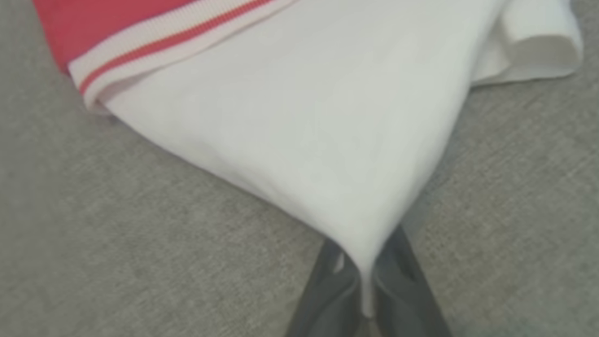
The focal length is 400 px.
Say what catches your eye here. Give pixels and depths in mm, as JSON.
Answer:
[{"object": "white sleeve", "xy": [341, 126], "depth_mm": 94}]

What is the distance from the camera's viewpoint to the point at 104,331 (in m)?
0.10

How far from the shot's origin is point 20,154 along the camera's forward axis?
5.03 inches

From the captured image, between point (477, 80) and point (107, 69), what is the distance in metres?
0.10

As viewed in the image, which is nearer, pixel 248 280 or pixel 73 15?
pixel 248 280

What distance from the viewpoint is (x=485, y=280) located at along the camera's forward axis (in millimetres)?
84

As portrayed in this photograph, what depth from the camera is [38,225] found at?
116mm

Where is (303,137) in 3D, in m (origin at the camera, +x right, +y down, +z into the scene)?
(0.001, -0.007, 0.096)

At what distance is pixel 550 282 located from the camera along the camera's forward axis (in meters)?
0.08

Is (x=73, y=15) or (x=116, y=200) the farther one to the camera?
(x=73, y=15)

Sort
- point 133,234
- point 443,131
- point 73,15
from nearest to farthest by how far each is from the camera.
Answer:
point 443,131 < point 133,234 < point 73,15

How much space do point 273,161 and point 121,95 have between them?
0.163 ft

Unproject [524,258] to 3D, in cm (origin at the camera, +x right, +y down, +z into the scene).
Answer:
(5.1, 2.1, 8.4)

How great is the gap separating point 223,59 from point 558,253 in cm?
9.8

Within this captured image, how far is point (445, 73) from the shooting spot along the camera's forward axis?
0.09 metres

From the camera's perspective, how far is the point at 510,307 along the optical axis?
8.1cm

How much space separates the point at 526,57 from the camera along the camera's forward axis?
0.09 metres

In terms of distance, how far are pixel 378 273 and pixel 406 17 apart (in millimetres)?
64
